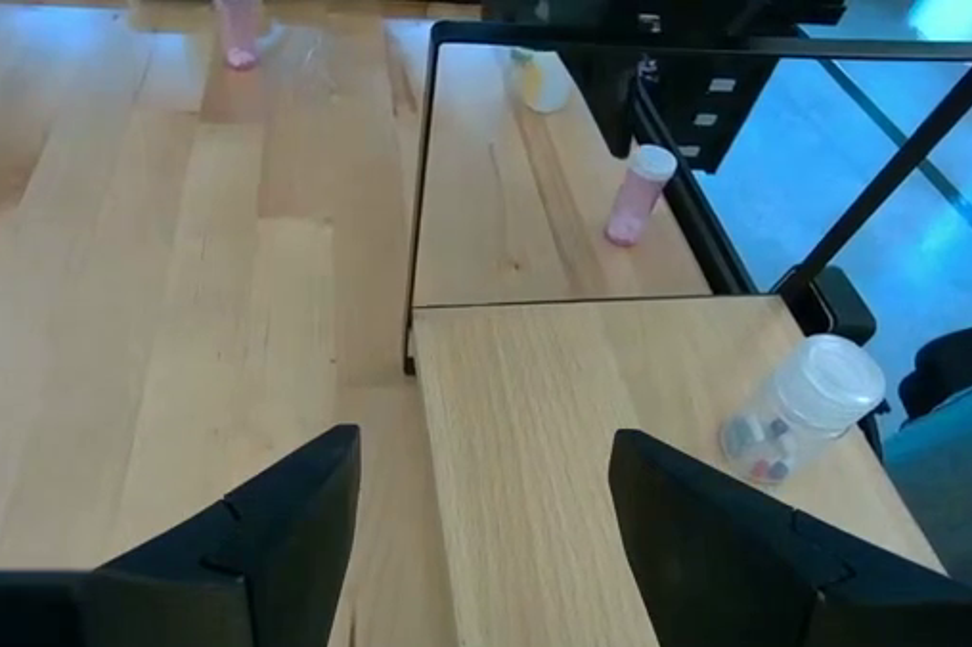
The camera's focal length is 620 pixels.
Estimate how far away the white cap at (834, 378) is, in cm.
22.2
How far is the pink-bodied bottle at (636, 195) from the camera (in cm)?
37.8
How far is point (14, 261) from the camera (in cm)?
34.7
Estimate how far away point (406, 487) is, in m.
0.291
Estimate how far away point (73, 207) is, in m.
0.377
